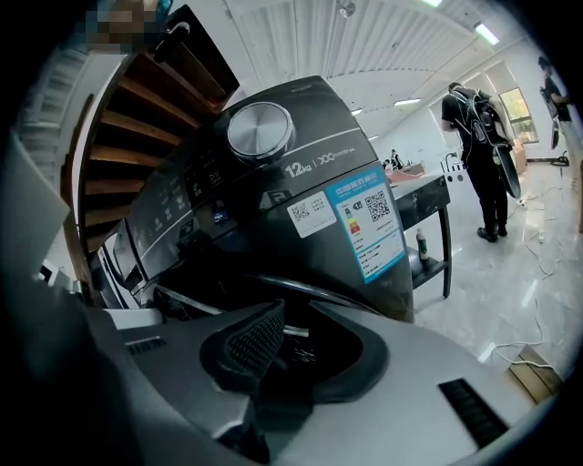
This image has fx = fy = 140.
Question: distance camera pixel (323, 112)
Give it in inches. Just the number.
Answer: 4.4

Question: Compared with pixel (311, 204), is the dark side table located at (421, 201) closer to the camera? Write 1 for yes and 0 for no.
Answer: 0

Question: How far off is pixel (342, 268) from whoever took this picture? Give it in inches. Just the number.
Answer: 5.3

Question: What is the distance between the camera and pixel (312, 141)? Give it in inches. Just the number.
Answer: 4.6

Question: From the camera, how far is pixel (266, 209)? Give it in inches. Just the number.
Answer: 5.0

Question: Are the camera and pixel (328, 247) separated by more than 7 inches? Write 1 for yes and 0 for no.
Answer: 0

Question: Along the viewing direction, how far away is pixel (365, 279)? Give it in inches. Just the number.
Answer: 5.4

